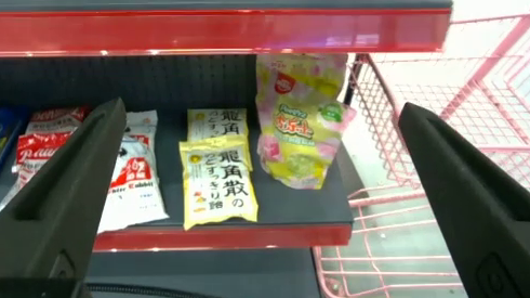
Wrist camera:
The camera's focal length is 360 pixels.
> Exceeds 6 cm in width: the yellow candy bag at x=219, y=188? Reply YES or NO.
YES
